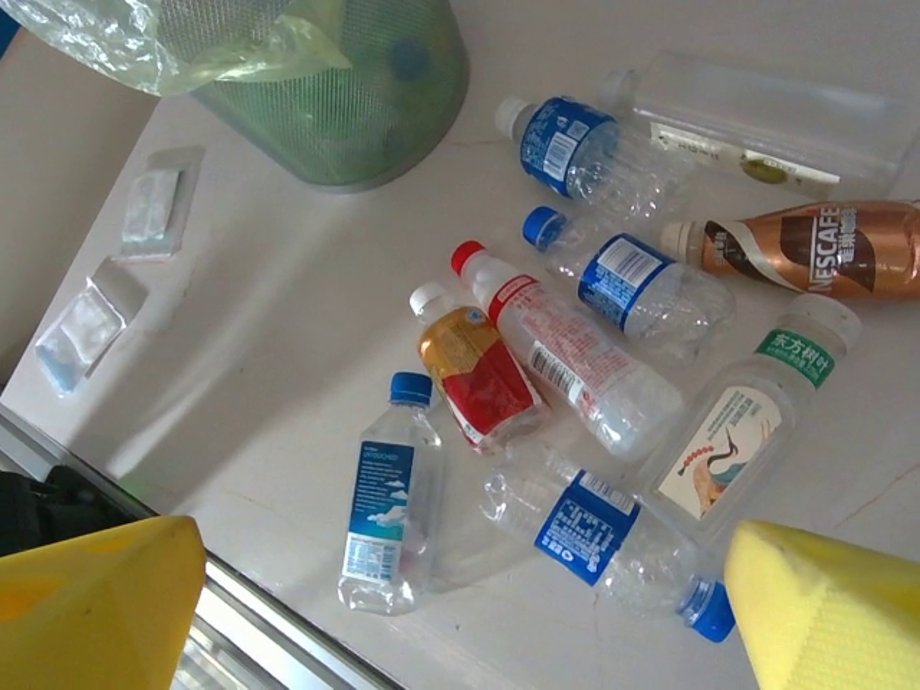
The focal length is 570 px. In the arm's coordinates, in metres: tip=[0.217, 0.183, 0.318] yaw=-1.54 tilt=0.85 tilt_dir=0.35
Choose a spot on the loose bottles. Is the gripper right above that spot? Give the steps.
Loose bottles: pixel (575, 360)
Where the gripper would land: (613, 538)
Gap right in the picture ≈ -0.015 m
Gap up in the picture ≈ 0.106 m
Picture right, in the arm's axes = (cos(yaw), sin(yaw)) = (cos(-1.54), sin(-1.54)) = (0.031, -1.000)
Picture up, in the arm's axes = (-sin(yaw), cos(yaw)) = (1.000, 0.031)
Move = gap right · picture right + gap up · picture up = -0.015 · (0.031, -1.000) + 0.106 · (1.000, 0.031) = (0.106, 0.018) m
New position = tip + move = (0.217, 0.183) + (0.106, 0.018) = (0.323, 0.201) m
Length of the move = √(0.106² + 0.018²) = 0.108 m
Lined up (within 0.02 m)? 0.108 ≥ 0.02, so no
